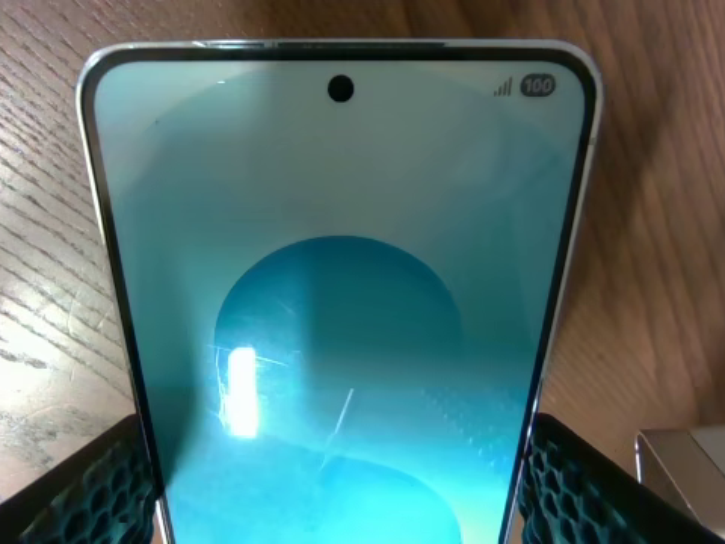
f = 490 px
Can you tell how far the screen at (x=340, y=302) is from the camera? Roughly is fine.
3 inches
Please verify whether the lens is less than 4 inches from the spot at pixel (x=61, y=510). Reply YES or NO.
YES
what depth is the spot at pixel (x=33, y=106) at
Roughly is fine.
6 inches
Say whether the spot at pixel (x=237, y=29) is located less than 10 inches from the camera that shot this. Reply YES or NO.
YES
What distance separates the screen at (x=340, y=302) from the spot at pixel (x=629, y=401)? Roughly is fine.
12 inches
